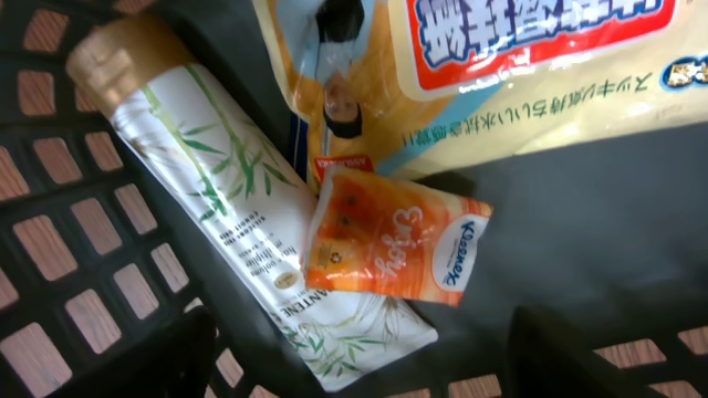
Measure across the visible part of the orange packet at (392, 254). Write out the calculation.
Physical size ~ 5.0 cm
Endpoints: (384, 295), (409, 181)
Apparent size = sqrt((409 - 384)**2 + (295 - 181)**2) = 117 px
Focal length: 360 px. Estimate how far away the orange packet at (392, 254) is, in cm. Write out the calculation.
Depth = focal length * physical size / apparent size = 360 * 5.0 / 117 = 15.4 cm
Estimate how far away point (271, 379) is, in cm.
21.9
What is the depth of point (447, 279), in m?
0.159
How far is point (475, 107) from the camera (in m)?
0.142
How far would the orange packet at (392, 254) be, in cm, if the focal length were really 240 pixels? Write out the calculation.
Depth = focal length * physical size / apparent size = 240 * 5.0 / 117 = 10.3 cm
